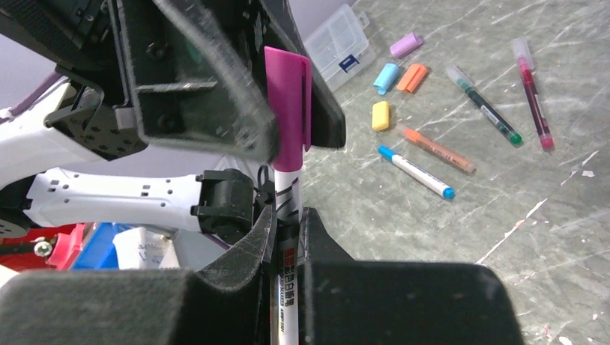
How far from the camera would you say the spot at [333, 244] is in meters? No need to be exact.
Approx. 0.10 m

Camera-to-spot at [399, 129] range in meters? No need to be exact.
Approx. 0.44 m

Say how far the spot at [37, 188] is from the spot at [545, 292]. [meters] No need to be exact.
Approx. 0.53 m

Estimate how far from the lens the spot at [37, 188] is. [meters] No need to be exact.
Approx. 0.38 m

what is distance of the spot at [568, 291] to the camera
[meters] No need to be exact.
Approx. 0.26 m

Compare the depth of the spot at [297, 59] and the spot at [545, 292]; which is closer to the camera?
The spot at [297, 59]

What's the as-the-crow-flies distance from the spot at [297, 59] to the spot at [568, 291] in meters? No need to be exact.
Approx. 0.30 m

